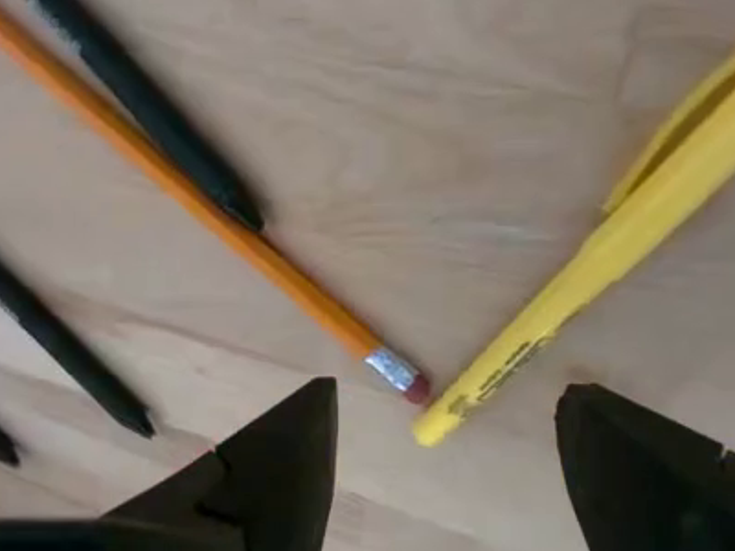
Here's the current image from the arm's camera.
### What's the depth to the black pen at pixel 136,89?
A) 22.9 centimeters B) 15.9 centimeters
B

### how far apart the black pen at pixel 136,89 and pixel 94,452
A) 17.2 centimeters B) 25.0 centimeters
A

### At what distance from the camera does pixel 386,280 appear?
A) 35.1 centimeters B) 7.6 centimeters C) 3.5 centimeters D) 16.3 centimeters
D

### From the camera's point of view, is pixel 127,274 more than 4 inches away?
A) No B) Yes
B

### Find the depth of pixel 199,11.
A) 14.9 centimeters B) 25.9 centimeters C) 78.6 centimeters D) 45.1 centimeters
A

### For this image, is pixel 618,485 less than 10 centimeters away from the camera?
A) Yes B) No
A

